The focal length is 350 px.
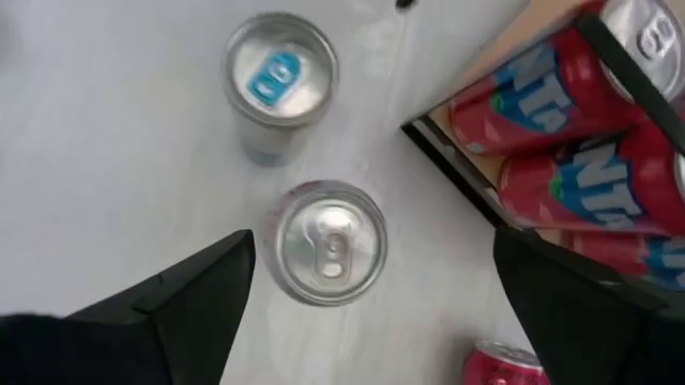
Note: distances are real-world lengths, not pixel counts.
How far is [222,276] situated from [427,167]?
255 millimetres

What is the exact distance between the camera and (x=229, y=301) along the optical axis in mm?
85

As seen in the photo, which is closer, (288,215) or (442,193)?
(288,215)

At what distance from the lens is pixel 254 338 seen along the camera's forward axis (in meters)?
0.263

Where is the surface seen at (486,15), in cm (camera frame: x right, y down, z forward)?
(14.1, -17.3, 33.6)

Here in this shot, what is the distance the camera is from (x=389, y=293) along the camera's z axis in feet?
0.954

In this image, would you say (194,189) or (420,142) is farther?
(420,142)

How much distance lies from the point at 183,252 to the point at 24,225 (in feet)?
0.342

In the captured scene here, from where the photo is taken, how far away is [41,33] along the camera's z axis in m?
0.247

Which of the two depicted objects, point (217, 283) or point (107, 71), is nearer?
point (217, 283)

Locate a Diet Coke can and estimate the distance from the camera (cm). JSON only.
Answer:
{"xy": [329, 243], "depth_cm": 15.8}

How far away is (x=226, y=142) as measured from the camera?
271 millimetres

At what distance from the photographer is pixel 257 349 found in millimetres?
263

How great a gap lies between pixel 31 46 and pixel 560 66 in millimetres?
334

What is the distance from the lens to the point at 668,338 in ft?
0.193

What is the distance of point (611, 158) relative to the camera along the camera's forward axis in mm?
171

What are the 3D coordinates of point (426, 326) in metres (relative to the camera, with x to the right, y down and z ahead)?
(0.072, 0.114, 0.296)

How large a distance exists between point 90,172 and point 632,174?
32.8 centimetres
